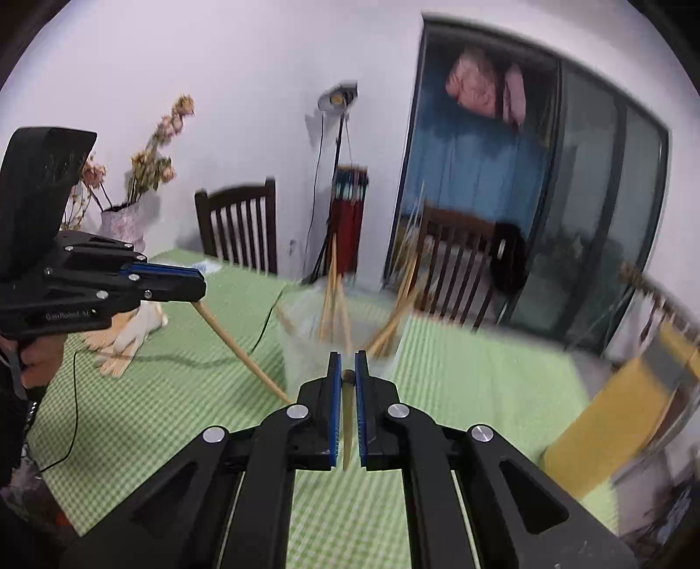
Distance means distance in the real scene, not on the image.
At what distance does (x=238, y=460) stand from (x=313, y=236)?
1932mm

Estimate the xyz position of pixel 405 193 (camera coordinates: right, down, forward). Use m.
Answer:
(0.639, -1.078, 2.836)

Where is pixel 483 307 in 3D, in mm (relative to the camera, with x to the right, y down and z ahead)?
(591, 79, 1076)

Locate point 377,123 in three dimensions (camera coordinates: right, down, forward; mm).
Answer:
(195, -1109, 1550)

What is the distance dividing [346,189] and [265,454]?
1.684m

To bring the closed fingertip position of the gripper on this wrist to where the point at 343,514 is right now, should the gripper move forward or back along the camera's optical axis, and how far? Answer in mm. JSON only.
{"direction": "forward", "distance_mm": 119}

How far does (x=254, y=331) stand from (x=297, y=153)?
4.378 ft

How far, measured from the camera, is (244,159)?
1.095 m

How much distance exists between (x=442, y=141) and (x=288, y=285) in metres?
2.718

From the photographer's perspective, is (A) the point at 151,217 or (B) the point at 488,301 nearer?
(A) the point at 151,217

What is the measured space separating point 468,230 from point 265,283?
798 mm

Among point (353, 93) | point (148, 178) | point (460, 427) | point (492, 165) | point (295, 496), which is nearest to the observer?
point (295, 496)

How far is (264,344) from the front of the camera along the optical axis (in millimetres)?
511

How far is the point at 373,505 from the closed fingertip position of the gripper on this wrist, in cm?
27.4

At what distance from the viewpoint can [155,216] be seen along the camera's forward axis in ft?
2.434

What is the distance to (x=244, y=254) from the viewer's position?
3.351ft

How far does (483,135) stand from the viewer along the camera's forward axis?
2308 millimetres

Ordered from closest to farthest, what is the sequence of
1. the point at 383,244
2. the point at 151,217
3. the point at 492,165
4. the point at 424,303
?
the point at 151,217 < the point at 424,303 < the point at 383,244 < the point at 492,165

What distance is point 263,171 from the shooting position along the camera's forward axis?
1261mm

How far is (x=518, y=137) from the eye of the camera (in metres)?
2.128

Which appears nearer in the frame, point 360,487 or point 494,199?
point 360,487

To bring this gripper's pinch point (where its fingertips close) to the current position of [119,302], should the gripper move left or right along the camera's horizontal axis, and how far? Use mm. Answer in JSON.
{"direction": "left", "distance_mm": 116}

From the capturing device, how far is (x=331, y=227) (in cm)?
177.2

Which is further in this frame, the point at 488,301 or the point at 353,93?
the point at 353,93

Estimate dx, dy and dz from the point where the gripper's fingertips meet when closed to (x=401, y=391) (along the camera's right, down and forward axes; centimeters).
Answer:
(9.3, 14.2, 31.7)

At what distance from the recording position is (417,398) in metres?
0.431

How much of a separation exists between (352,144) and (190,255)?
1304mm
